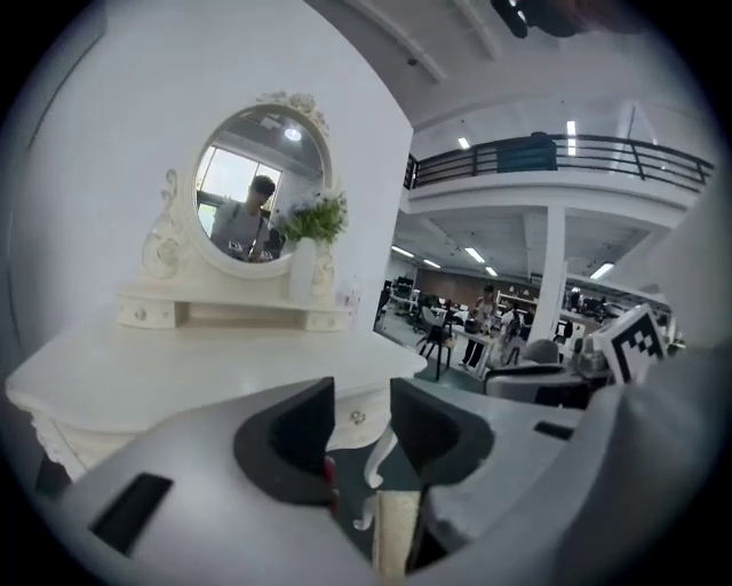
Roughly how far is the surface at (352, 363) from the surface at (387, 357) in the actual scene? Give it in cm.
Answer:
approx. 12.4 cm
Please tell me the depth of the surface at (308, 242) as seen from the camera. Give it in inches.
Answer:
approx. 20.2 in
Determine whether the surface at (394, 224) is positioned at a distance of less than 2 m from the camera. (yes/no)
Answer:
yes
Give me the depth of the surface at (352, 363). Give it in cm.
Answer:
approx. 42.3 cm
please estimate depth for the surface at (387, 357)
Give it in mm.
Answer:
approx. 499 mm
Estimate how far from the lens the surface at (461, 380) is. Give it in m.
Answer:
approx. 1.906 m
